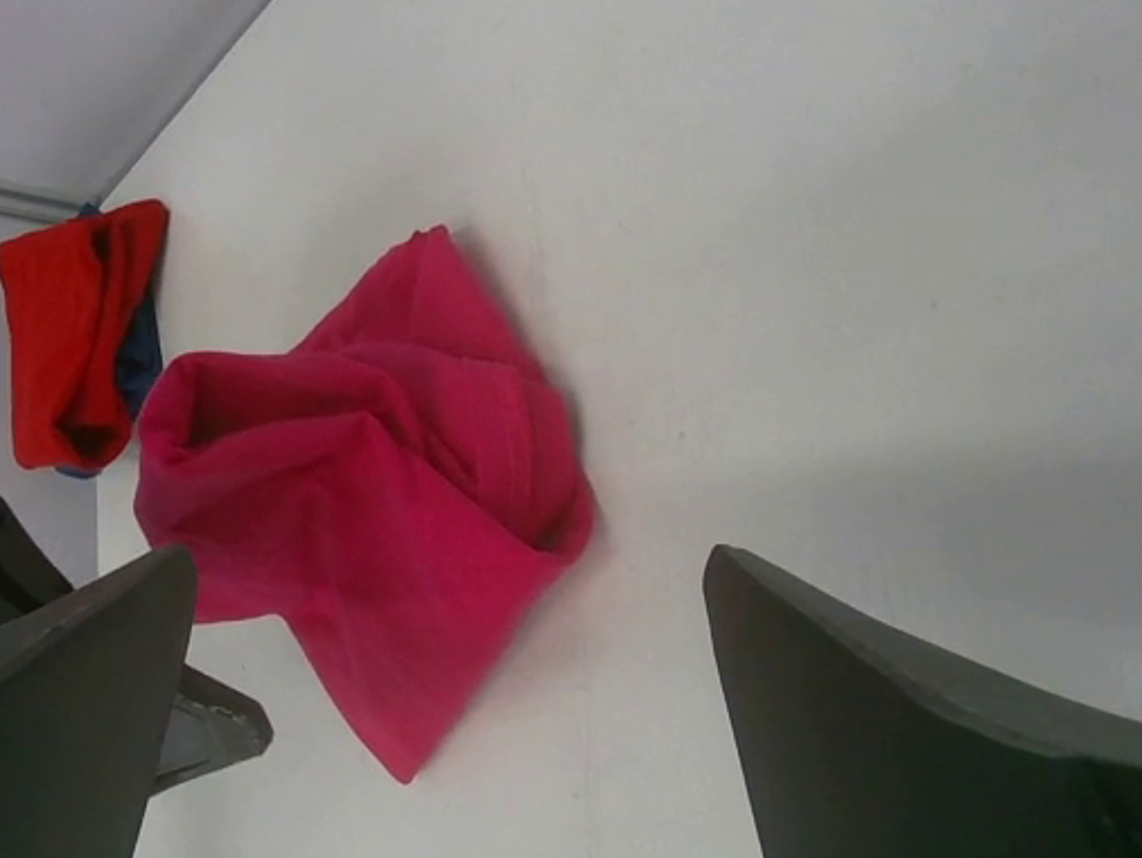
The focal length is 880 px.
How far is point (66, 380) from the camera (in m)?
0.654
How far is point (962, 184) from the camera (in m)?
0.240
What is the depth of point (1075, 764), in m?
0.062
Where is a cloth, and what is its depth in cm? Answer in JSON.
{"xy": [375, 486], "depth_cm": 34.3}
